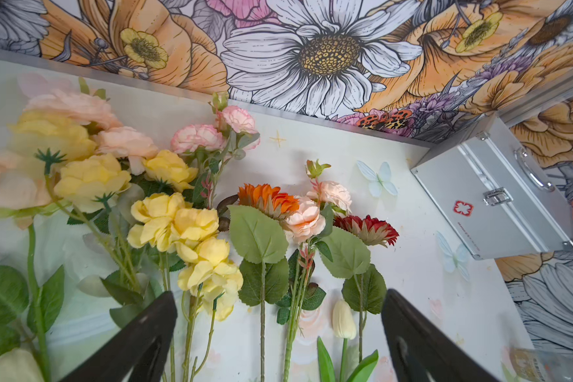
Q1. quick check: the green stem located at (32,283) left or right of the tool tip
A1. left

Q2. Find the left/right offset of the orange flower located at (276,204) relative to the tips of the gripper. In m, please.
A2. 0.007 left

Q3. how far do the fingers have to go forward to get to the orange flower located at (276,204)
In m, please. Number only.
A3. 0.175

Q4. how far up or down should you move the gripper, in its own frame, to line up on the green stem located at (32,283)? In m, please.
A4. 0.085 down

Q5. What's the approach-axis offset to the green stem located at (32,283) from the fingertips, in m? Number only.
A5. 0.079

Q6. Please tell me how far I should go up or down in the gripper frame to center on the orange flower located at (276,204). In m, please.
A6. 0.065 down

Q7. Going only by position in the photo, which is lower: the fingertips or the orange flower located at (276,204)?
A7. the fingertips

